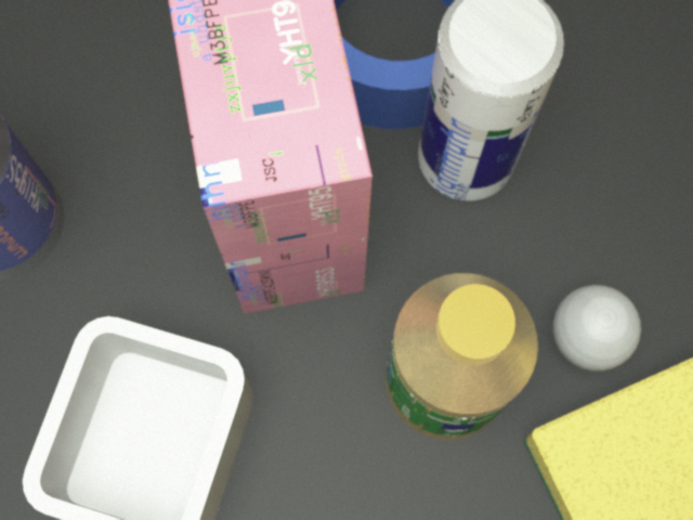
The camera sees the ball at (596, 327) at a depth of 48.8 centimetres.
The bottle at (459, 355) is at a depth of 40.1 centimetres.
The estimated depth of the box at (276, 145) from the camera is 38.3 centimetres.
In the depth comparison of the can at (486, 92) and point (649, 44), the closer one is the can at (486, 92).
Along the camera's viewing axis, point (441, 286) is 43.7 centimetres out.
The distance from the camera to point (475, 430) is 49.8 centimetres.
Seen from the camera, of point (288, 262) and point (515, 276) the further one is point (515, 276).
